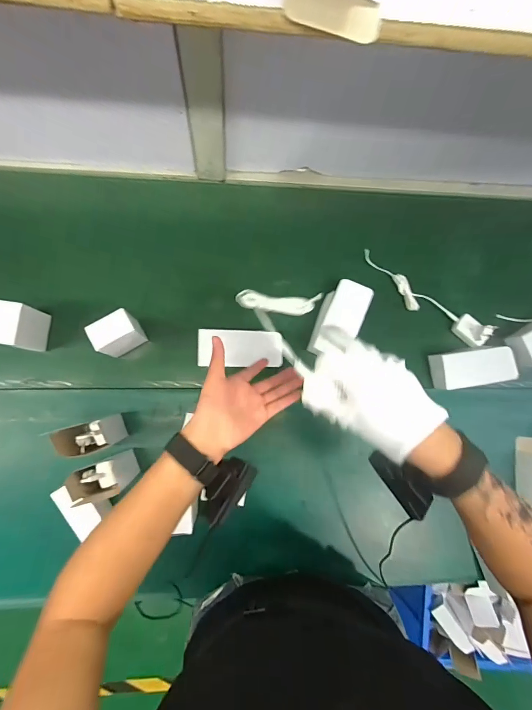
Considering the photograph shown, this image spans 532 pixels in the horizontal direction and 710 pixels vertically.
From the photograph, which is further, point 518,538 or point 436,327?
point 436,327

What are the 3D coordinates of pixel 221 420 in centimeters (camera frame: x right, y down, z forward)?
(-4.8, 7.2, 37.7)

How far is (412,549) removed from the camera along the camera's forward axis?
2.513 ft

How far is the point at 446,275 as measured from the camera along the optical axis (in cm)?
73.1

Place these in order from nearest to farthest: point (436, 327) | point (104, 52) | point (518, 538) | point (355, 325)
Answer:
1. point (518, 538)
2. point (355, 325)
3. point (436, 327)
4. point (104, 52)

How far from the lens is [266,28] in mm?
222

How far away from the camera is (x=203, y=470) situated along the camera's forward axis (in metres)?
0.364

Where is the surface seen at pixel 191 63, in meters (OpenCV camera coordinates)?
(-0.096, -0.375, 0.445)

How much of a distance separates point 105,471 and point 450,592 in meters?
1.015

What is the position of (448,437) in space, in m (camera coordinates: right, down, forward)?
(0.163, 0.074, 0.307)

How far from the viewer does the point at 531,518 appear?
300 millimetres

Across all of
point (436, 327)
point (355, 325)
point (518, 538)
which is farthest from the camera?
point (436, 327)

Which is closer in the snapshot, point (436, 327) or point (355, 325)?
point (355, 325)

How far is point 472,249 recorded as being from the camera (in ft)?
2.316

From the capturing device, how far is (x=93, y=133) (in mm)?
1033

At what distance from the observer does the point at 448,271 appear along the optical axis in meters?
0.728

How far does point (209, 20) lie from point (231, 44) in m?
0.365

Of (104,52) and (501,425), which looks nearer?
(501,425)

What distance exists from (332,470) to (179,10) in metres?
0.638

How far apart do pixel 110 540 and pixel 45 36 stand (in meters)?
1.154

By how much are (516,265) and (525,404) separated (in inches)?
11.33

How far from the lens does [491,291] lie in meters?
0.725

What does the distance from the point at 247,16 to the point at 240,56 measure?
0.368 meters
